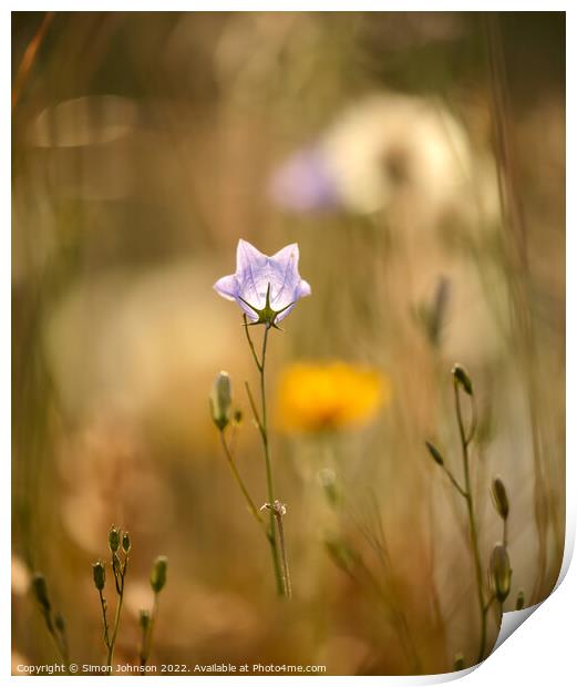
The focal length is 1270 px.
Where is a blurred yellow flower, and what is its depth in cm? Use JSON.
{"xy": [329, 396], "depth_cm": 32.0}
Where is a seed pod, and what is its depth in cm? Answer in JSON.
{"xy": [220, 400], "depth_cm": 28.9}
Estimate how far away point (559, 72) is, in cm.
31.9
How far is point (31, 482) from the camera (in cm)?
31.9
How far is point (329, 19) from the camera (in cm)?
31.9
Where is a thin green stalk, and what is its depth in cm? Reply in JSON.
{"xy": [473, 523], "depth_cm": 31.4}
